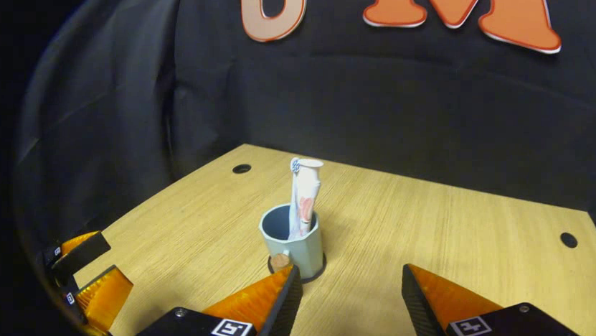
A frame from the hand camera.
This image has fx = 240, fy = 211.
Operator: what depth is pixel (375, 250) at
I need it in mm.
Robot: 254 mm.
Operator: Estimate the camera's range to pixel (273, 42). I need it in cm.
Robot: 41.2 cm.
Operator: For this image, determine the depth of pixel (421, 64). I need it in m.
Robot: 0.274 m.
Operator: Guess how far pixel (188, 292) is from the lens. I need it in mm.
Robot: 217 mm.
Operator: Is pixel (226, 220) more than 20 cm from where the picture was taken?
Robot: Yes.
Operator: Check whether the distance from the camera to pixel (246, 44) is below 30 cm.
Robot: No.
